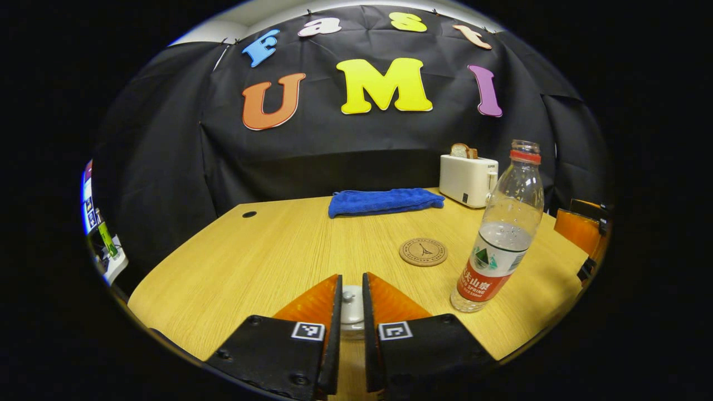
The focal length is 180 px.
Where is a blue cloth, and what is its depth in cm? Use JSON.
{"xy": [352, 202], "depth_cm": 53.0}
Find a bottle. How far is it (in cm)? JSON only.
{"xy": [483, 270], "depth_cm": 12.0}
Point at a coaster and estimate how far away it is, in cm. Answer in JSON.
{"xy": [421, 251], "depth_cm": 28.6}
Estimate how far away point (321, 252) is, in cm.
31.7
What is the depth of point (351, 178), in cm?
64.4
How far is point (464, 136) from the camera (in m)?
0.534
